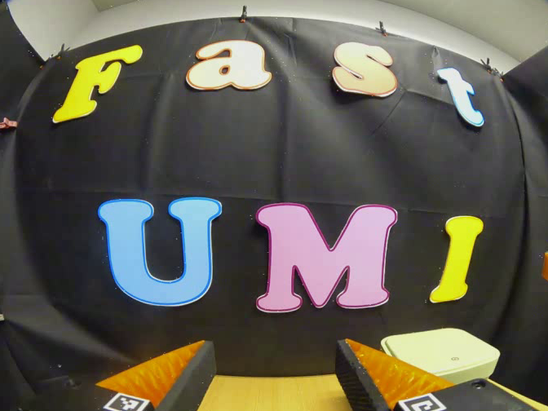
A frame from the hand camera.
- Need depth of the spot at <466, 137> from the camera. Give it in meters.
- about 0.646m
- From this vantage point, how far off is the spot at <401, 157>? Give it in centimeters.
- about 63.3cm
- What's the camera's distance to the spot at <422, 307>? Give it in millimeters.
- about 593mm
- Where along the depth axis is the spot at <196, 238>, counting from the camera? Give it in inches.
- about 22.9in
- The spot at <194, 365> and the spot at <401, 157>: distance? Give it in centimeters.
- about 69.7cm
